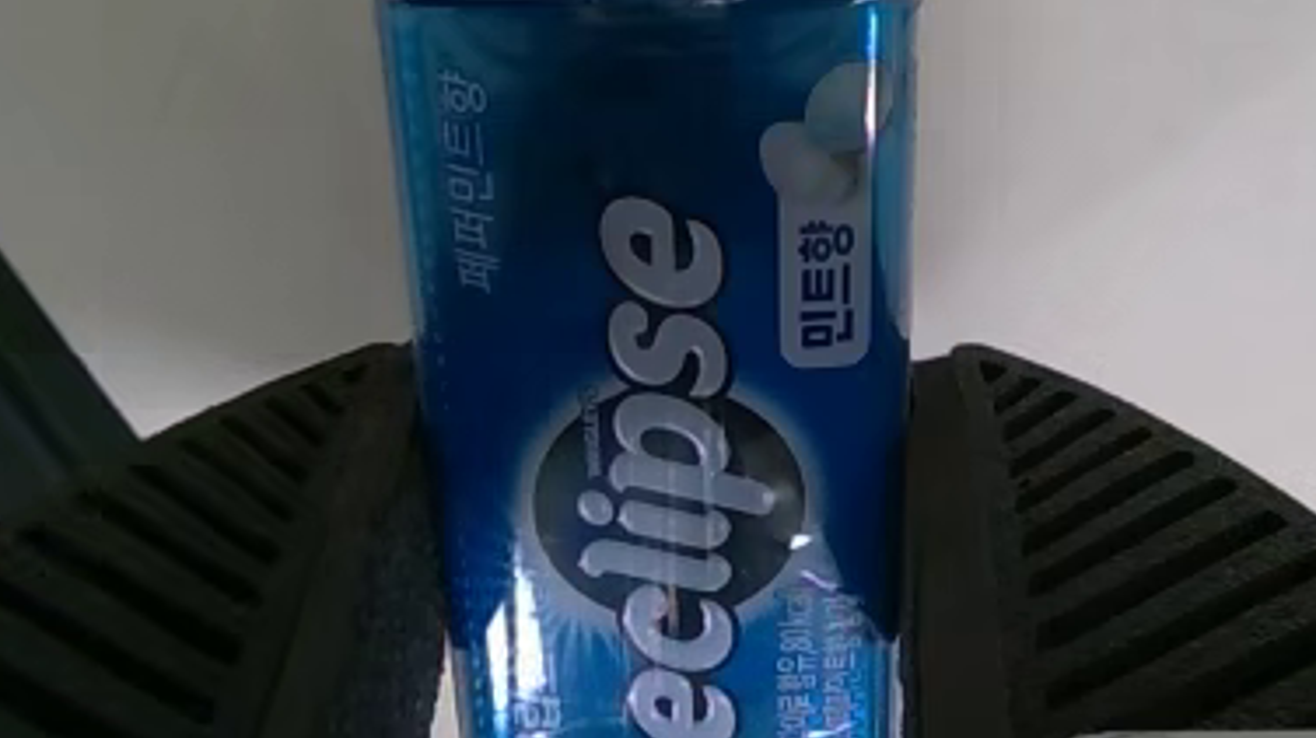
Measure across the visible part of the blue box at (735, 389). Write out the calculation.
Physical span ~ 3.6 cm
Edge pixels: (426, 399), (905, 384)
Span in pixels = sqrt((905 - 426)**2 + (399 - 384)**2) = 479 px
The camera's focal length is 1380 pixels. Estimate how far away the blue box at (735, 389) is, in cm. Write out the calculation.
Depth = focal length * physical span / span in pixels = 1380 * 3.6 / 479 = 10.4 cm
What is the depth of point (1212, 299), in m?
0.16
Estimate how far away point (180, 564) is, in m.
0.09
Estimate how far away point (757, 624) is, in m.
0.11
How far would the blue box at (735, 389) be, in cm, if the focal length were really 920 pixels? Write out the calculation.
Depth = focal length * physical span / span in pixels = 920 * 3.6 / 479 = 6.9 cm
